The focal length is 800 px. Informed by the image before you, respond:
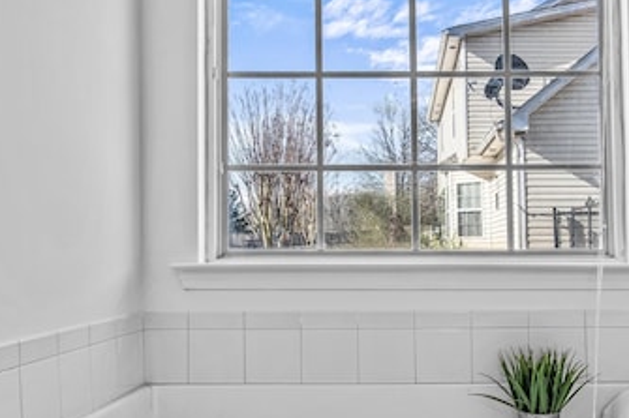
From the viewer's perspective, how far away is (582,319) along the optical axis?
1.99 metres

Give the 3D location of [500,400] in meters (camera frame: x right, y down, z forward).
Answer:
(0.46, 0.48, 1.93)

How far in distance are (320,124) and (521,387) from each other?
0.91 m

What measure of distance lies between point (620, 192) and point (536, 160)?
0.25m

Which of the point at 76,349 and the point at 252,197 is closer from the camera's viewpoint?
the point at 76,349

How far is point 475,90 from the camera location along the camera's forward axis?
2239 mm

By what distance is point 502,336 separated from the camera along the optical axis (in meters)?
2.01

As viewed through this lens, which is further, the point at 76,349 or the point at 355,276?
the point at 355,276

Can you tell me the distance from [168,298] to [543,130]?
1129 mm

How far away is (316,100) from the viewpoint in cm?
229

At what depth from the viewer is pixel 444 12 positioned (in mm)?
2269

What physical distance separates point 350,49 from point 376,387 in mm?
946

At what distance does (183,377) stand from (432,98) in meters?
1.02

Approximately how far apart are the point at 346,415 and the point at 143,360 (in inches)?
21.7

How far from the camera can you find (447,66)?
2255mm

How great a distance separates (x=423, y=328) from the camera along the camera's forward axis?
6.72 feet

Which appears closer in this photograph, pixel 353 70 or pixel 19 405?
pixel 19 405

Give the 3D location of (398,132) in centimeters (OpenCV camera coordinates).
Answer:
(24, -22, 225)

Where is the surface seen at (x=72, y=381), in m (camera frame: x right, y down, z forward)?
(-0.50, 0.36, 1.73)

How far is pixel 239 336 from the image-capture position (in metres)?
2.10

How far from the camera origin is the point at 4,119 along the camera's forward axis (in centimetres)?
151
